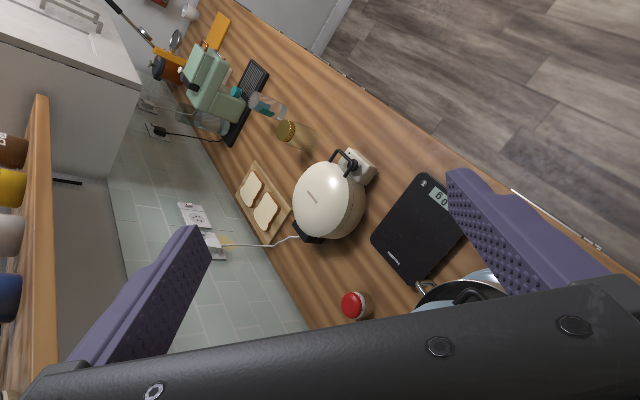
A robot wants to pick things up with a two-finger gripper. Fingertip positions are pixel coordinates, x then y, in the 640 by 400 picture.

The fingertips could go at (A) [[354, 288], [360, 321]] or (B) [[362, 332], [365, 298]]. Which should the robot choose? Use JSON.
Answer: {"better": "A", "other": "finger_hits_object"}

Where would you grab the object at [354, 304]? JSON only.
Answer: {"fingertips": [[355, 287], [359, 322]]}

